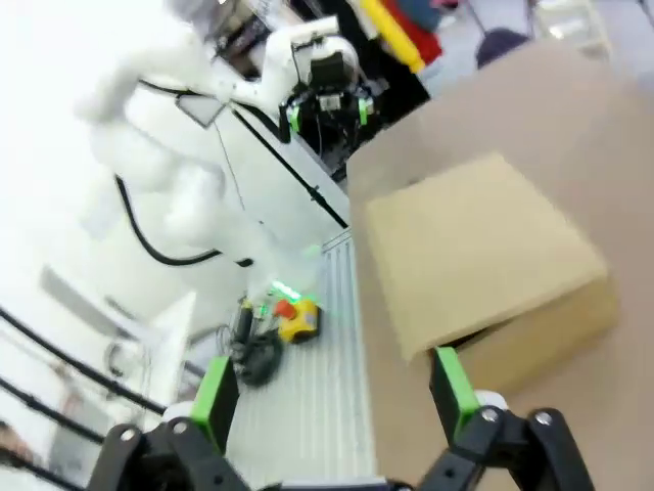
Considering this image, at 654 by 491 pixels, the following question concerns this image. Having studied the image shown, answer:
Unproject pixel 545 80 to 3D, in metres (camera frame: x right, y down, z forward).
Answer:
(0.417, -0.329, 0.568)

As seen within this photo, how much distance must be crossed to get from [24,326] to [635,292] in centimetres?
85.2

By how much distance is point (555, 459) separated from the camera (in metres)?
0.07

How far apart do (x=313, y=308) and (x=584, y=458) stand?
0.64 m

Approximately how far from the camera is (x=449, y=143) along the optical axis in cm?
65.7

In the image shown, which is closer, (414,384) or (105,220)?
(414,384)

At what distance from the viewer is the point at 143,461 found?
0.274 ft

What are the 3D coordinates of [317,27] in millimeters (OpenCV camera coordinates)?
(-14, -339, 487)

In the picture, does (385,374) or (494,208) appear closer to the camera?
(494,208)

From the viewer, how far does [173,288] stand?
241.1 centimetres

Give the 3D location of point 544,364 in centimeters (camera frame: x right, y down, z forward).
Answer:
(21.6, 11.1, 31.4)

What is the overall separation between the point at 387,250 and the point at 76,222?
1915 mm

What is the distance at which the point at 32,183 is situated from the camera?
4.480 feet

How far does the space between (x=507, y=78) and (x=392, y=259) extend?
563 mm

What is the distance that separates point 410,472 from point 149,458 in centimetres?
34.2

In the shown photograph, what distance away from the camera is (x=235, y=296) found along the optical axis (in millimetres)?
1210

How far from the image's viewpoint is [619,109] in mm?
405

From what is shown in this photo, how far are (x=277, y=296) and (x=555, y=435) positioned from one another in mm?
808

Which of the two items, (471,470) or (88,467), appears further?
(88,467)

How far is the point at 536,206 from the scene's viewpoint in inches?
12.91

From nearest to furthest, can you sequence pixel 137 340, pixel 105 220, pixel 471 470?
pixel 471 470
pixel 137 340
pixel 105 220

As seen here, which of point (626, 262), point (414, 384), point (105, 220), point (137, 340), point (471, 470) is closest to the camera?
point (471, 470)

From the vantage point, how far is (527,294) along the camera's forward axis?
0.26m
